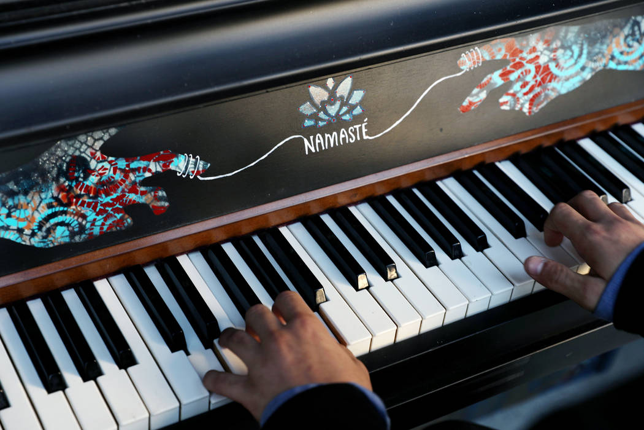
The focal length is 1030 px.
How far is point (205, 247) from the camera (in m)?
0.925
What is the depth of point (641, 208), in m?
1.012
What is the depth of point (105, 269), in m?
0.885
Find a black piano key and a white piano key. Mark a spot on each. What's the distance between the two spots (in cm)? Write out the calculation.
Black piano key: pixel (37, 347), depth ≈ 82.6 cm
White piano key: pixel (163, 353), depth ≈ 83.3 cm
Difference in the image plane ≈ 10.0 cm
Depth difference = 83.3 - 82.6 = 0.7 cm
Distance = sqrt(difference in the image plane^2 + depth difference^2) = sqrt(10.0^2 + 0.7^2) = 10.0 cm
